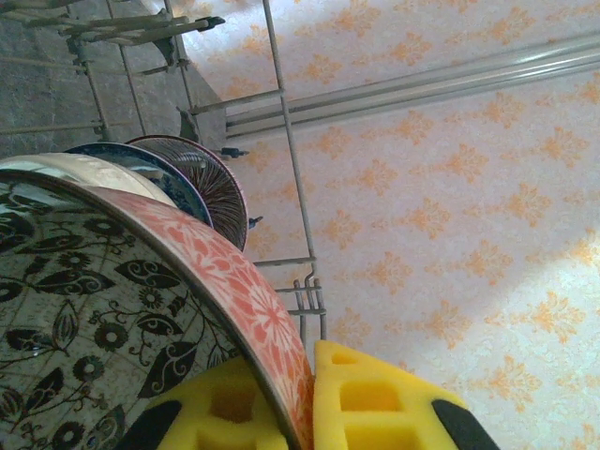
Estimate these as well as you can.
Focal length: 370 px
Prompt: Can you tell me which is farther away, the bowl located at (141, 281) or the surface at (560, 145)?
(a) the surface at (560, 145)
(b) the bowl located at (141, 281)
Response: a

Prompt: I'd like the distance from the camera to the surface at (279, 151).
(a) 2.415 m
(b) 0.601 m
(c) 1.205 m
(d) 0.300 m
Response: b

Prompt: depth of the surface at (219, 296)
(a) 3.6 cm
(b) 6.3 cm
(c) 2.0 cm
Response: b

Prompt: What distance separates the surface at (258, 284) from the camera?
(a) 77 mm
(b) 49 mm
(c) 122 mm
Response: a

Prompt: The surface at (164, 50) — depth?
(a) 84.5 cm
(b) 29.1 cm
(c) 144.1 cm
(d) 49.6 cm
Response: b

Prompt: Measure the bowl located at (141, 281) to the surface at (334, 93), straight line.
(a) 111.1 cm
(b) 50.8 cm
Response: b

